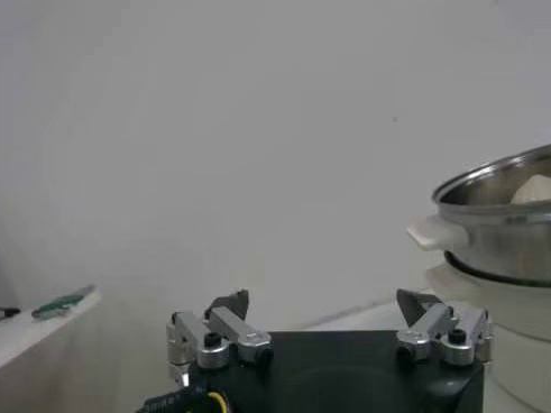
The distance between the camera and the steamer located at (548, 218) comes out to 26.4 centimetres.
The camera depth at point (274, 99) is 66.5 centimetres.
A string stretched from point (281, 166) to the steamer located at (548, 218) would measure 46.7 centimetres.
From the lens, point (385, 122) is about 65.6 centimetres away.
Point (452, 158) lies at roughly 65.5 centimetres from the camera.
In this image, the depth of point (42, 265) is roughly 73.7 centimetres.
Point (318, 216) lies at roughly 68.6 centimetres from the camera.
